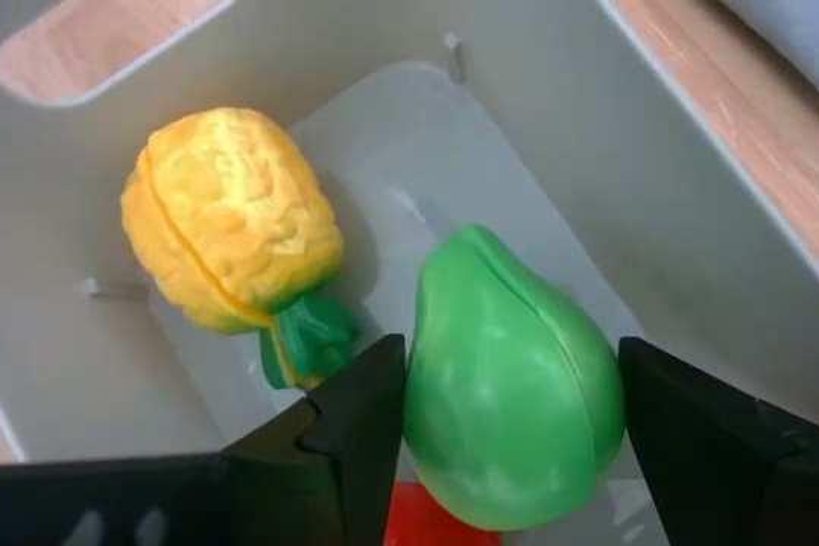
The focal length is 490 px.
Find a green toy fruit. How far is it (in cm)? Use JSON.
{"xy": [512, 428], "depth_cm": 8.9}
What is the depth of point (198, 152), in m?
0.105
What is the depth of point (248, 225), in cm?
10.7
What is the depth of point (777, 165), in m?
0.146
